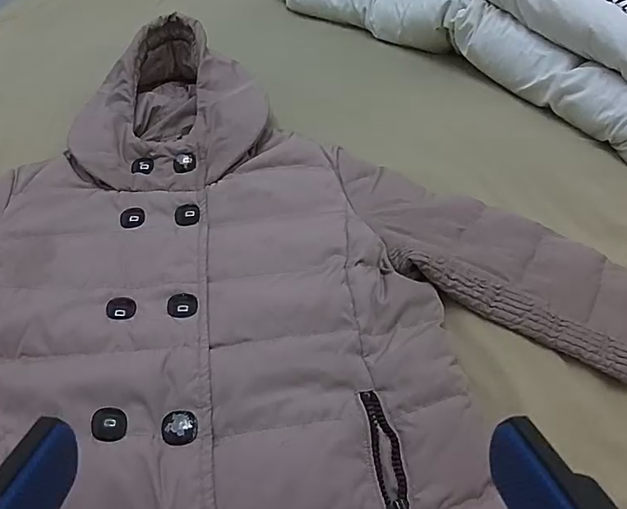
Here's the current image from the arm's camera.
[request] Let me know the depth of the rolled white duvet @ (527, 34). In centimetres, please.
[reply] about 77 cm
[request] Estimate the camera's range to the bed @ (568, 231). In centimetres, please.
[reply] about 54 cm
[request] Range to the mauve hooded puffer coat @ (198, 346) in centimetres?
[reply] about 38 cm
[request] The point at (10, 80) — depth in centimetres?
[reply] about 78 cm
